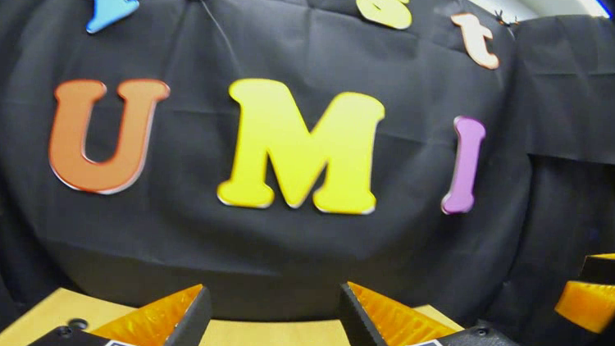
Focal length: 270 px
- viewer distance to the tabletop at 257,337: 50 cm.
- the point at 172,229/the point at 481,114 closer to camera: The point at 172,229.
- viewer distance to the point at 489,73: 70 cm.
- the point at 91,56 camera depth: 44 cm.
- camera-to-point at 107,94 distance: 45 cm.
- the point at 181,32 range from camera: 49 cm.
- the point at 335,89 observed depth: 56 cm.
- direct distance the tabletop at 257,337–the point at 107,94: 74 cm.
